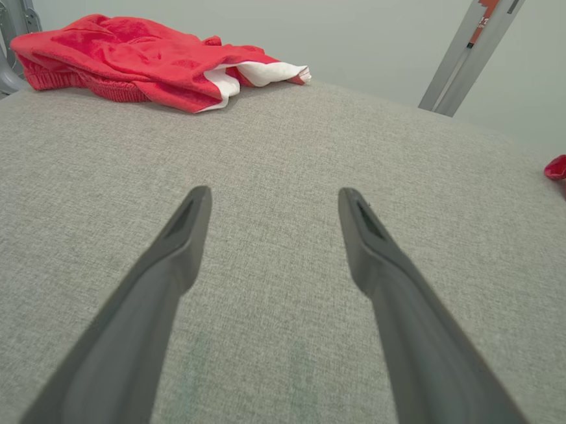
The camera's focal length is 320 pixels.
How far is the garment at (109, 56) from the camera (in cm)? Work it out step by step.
True span ≈ 25.8 cm
Edge pixels: (12, 42), (275, 81)
Span in pixels = √((275 − 12)² + (81 − 42)²) = 266 px
Distance from the camera = focal length × true span ÷ span in pixels = 320 × 25.8 ÷ 266 = 31.0 cm
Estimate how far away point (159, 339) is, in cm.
6.9
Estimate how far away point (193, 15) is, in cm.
70.1
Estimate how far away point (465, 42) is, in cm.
59.8
